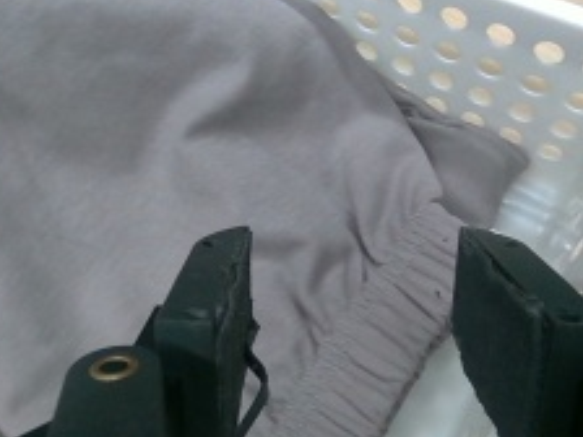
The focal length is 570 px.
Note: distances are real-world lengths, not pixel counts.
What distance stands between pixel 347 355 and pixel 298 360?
16 mm

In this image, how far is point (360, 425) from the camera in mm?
170

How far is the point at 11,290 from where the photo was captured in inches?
8.10

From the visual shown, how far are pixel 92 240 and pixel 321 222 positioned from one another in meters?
0.084

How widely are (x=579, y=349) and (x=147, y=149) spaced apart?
168 mm

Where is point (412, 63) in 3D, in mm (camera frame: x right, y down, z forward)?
(44, -57, 207)

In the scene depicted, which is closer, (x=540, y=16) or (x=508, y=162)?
(x=540, y=16)

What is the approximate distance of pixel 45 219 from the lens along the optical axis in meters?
0.207

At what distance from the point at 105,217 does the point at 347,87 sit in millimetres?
101

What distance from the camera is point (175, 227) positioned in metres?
0.206

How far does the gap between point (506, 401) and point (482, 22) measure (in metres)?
0.131

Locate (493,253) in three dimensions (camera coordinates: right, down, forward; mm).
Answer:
(32, 6, 90)

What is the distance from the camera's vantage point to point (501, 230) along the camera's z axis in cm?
22.0

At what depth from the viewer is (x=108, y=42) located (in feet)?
0.631

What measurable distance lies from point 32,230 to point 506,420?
0.180 meters

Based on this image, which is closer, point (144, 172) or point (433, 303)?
point (433, 303)

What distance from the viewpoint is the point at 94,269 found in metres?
0.207

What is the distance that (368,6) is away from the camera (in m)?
0.194

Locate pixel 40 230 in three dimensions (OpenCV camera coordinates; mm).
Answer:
(-91, 4, 207)

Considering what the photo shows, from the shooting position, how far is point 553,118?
0.629 ft
